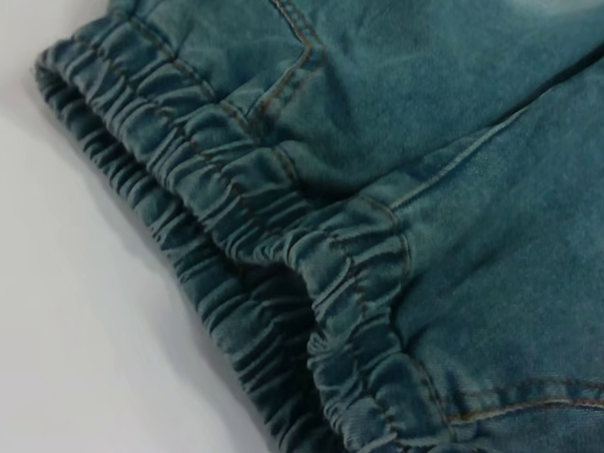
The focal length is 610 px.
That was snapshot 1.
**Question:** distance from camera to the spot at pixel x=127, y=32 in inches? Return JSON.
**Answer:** {"value_in": 9.4}

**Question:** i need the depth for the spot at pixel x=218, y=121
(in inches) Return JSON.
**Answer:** {"value_in": 9.1}

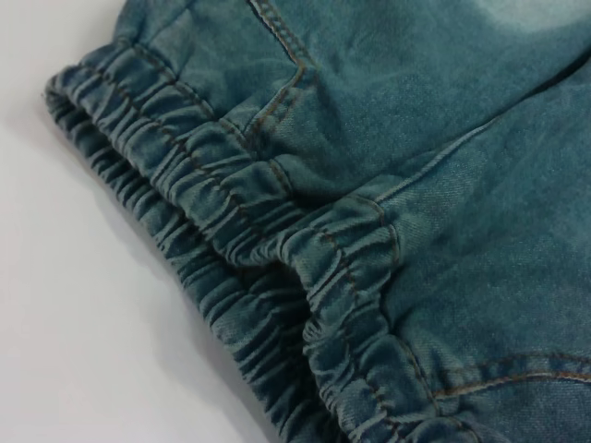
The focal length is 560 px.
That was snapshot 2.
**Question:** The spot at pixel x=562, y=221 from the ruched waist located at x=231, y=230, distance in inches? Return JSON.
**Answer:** {"value_in": 5.8}

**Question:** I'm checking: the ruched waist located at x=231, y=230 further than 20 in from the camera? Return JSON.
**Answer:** {"value": false}

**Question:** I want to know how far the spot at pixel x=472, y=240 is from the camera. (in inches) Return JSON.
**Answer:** {"value_in": 9.3}

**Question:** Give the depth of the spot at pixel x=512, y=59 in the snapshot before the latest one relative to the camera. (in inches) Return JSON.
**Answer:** {"value_in": 11.4}

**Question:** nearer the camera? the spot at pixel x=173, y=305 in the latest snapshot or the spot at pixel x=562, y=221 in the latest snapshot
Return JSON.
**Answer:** {"value": "spot at pixel x=173, y=305 in the latest snapshot"}

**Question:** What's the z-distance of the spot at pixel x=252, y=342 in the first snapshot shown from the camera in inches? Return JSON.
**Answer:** {"value_in": 8.0}

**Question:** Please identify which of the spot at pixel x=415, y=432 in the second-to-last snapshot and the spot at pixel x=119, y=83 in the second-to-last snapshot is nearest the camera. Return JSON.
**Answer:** {"value": "spot at pixel x=415, y=432 in the second-to-last snapshot"}

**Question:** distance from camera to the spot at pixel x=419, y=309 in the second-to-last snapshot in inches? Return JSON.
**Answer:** {"value_in": 8.7}

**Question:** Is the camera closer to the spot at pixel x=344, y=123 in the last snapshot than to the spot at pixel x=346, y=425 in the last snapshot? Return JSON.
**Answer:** {"value": false}

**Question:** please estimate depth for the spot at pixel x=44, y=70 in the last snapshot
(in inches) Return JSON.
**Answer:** {"value_in": 9.6}

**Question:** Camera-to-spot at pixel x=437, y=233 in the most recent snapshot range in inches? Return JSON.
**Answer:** {"value_in": 8.9}

